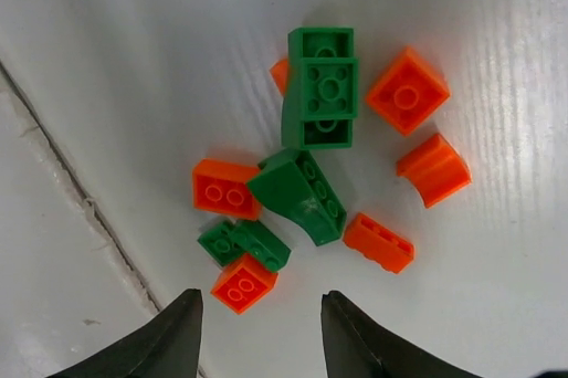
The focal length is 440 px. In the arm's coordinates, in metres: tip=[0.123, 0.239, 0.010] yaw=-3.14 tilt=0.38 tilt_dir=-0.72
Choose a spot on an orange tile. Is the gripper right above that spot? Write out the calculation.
Orange tile: pixel (433, 167)
Going straight down, the gripper lands at: (276, 262)
Gap right in the picture ≈ 0.048 m
Gap up in the picture ≈ 0.044 m
Picture right, in the arm's axes = (cos(yaw), sin(yaw)) = (cos(-3.14), sin(-3.14)) = (-1.000, -0.002)
Picture up, in the arm's axes = (-sin(yaw), cos(yaw)) = (0.002, -1.000)
Move = gap right × picture right + gap up × picture up = 0.048 × (-1.000, -0.002) + 0.044 × (0.002, -1.000) = (-0.048, -0.044) m
New position = tip + move = (0.123, 0.239) + (-0.048, -0.044) = (0.075, 0.195) m
Distance to move = √((-0.048)² + (-0.044)²) = 0.065 m
Lined up (within 0.02 m)? 0.065 ≥ 0.02, so no
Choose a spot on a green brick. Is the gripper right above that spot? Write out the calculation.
Green brick: pixel (291, 187)
Going straight down, the gripper lands at: (276, 262)
Gap right in the picture ≈ 0.006 m
Gap up in the picture ≈ 0.036 m
Picture right, in the arm's axes = (cos(yaw), sin(yaw)) = (cos(-3.14), sin(-3.14)) = (-1.000, -0.002)
Picture up, in the arm's axes = (-sin(yaw), cos(yaw)) = (0.002, -1.000)
Move = gap right × picture right + gap up × picture up = 0.006 × (-1.000, -0.002) + 0.036 × (0.002, -1.000) = (-0.006, -0.036) m
New position = tip + move = (0.123, 0.239) + (-0.006, -0.036) = (0.117, 0.203) m
Distance to move = √((-0.006)² + (-0.036)²) = 0.036 m
Lined up (within 0.02 m)? 0.036 ≥ 0.02, so no
